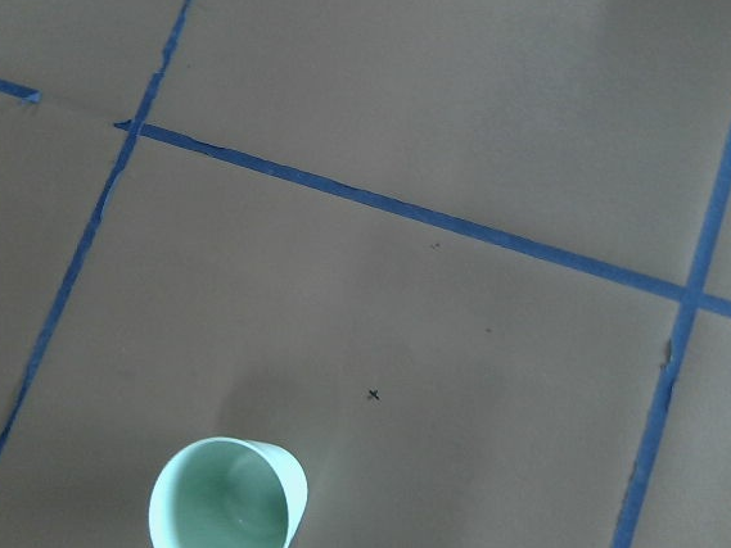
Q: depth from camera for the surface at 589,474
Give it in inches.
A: It's roughly 14.1 in from the lens.
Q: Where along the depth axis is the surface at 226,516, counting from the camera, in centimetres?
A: The depth is 37.1 cm.
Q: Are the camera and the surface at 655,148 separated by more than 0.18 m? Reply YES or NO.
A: YES
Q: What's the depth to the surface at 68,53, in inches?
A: Roughly 18.2 in.
